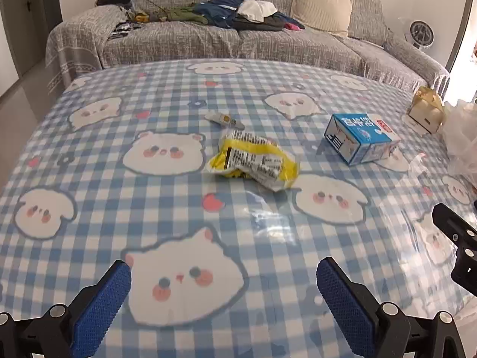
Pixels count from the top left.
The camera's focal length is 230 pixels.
Should a centred tool travel towards or away from the left side of the frame to grab the blue-and-white milk carton at <360, 137>? Answer: Away from.
If this photo were rotated a quarter turn anticlockwise, which part would the blue-and-white milk carton at <360, 137> end up in, top or bottom? Answer: Top.
